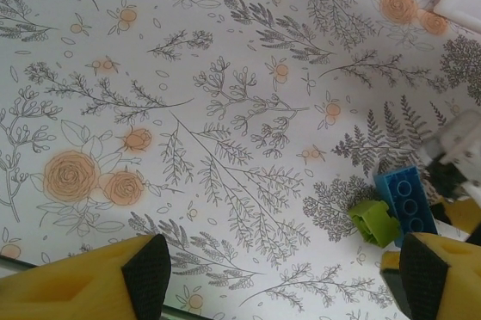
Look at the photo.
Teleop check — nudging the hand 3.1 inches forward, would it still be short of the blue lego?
Yes.
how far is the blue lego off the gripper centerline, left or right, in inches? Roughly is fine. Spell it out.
Right four inches.
